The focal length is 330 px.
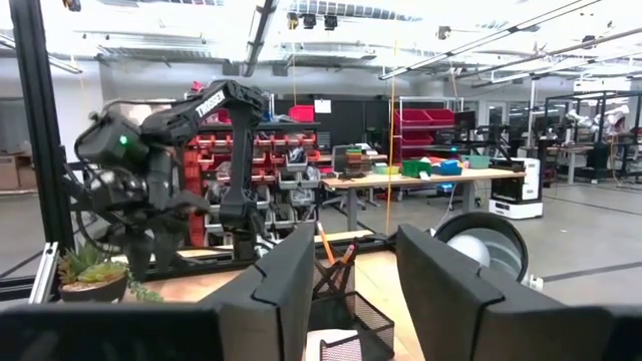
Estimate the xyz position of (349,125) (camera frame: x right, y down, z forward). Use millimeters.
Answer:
(417, -865, 4968)

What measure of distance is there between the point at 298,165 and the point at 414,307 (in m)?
2.22

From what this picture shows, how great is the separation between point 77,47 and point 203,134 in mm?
3870

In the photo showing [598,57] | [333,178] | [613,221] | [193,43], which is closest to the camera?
[333,178]

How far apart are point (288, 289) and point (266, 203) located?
229.1 centimetres

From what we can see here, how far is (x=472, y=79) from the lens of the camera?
5.48m

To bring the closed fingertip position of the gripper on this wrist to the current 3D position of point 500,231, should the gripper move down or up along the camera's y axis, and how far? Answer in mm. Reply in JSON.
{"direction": "down", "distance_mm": 43}

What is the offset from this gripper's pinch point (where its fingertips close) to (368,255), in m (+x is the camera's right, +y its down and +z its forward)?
(0.106, 0.163, 0.704)

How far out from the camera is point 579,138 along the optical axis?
528.1 cm

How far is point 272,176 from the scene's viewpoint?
7.562ft

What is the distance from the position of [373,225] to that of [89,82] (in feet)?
15.15

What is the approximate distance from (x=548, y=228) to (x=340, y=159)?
2.55m

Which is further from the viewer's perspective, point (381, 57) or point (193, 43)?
point (381, 57)

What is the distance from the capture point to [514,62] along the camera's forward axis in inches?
207.93

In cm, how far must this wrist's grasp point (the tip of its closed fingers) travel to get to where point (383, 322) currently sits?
39.3

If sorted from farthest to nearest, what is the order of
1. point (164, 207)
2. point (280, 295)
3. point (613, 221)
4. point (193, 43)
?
1. point (193, 43)
2. point (613, 221)
3. point (164, 207)
4. point (280, 295)

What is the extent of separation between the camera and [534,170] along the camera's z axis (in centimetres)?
389.1

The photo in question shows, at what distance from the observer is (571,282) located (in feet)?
7.80

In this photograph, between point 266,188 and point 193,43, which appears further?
point 193,43

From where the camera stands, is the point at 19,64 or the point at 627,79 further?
the point at 627,79

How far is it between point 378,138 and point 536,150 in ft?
6.69

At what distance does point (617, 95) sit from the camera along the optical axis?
5180 mm

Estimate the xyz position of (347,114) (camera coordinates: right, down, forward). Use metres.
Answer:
(0.386, -1.031, 4.954)

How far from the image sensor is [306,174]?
2.35 metres

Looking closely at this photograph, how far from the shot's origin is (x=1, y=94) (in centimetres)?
437.5

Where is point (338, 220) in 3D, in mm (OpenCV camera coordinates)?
(191, 439, 3814)

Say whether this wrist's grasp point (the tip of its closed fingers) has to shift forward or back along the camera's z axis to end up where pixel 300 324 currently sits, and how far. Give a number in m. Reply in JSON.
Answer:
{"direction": "back", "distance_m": 0.030}
